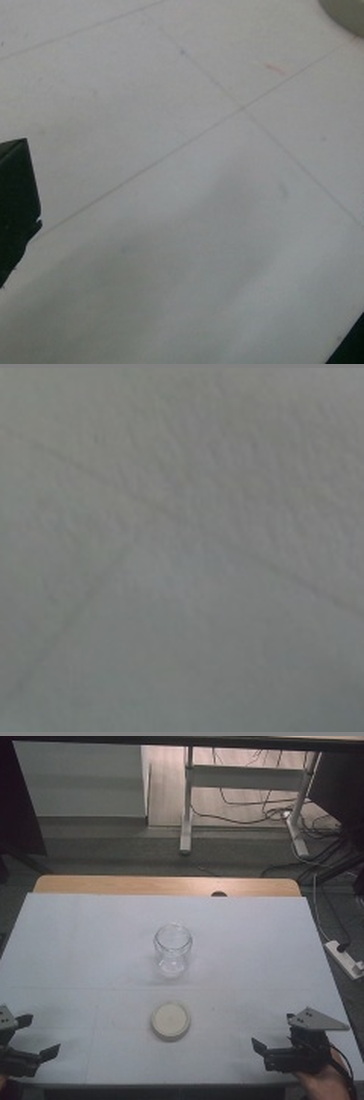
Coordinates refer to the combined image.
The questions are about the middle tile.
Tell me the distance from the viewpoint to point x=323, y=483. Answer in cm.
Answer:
16.7 centimeters
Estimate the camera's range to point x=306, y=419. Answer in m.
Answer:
0.179 meters
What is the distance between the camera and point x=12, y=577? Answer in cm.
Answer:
16.7 centimeters
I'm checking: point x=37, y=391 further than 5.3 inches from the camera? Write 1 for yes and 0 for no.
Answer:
1
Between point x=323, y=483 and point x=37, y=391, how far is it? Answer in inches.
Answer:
3.9 inches
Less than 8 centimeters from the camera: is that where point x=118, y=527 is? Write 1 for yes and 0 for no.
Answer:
0
